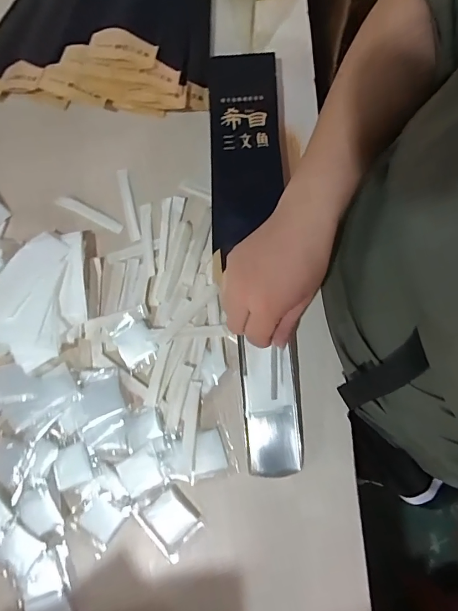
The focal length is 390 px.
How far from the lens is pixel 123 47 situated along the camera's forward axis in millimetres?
429

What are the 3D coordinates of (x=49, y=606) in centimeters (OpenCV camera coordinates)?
(-17.1, 28.8, 38.1)

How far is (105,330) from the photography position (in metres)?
0.432

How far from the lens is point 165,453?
1.312 ft

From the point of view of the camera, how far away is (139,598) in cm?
38.0

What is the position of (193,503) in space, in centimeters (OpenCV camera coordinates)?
(-3.5, 19.7, 39.1)

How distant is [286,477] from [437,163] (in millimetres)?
315

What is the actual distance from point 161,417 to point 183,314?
0.109 metres

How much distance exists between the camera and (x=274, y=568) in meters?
0.378

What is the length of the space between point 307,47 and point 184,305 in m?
0.357

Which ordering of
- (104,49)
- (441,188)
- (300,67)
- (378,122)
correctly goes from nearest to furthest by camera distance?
1. (441,188)
2. (378,122)
3. (104,49)
4. (300,67)

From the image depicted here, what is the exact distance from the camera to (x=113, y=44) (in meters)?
0.429

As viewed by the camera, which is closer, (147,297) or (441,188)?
(441,188)

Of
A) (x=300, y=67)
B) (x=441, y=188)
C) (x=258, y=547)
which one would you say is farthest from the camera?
(x=300, y=67)

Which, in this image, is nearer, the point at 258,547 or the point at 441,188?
the point at 441,188

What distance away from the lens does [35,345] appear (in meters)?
0.407

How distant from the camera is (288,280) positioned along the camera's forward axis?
1.037 feet

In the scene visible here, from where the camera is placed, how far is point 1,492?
402 mm

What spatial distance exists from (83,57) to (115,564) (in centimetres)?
52.8

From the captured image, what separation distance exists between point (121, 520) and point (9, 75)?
20.49 inches

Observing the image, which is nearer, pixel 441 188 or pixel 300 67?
pixel 441 188

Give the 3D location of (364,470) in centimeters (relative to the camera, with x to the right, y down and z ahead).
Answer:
(14.6, 17.8, 41.6)

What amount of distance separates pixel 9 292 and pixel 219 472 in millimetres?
284
